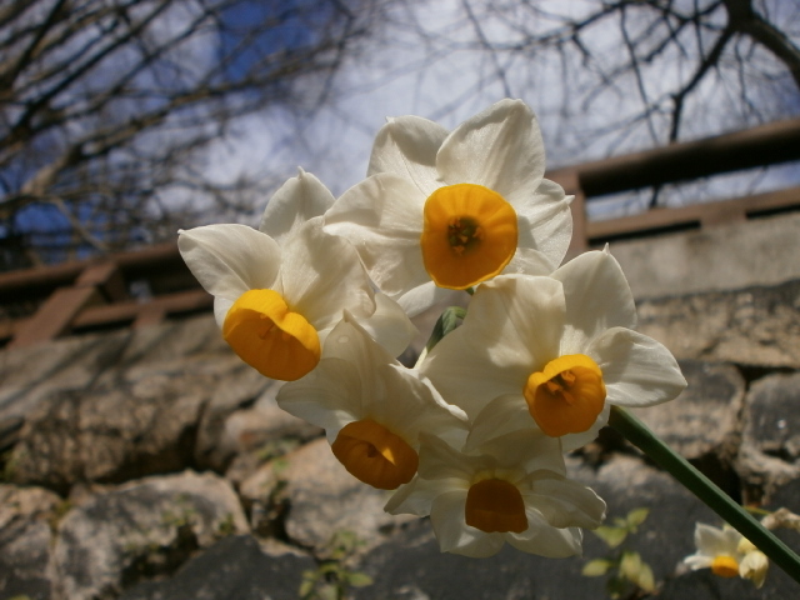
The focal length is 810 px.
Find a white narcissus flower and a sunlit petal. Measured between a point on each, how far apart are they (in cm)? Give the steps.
White narcissus flower: at (551, 354), depth ≈ 12.5 cm
Sunlit petal: at (495, 150), depth ≈ 13.1 cm
Difference in the image plane ≈ 3.4 cm
Depth difference = 13.1 − 12.5 = 0.6 cm
Total distance = √(difference in the image plane² + depth difference²) = √(3.4² + 0.6²) = 3.5 cm
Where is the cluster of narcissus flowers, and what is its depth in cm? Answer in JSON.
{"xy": [483, 366], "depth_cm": 12.1}
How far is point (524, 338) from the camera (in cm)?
12.2
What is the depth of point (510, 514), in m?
0.13
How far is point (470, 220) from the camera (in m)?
0.12
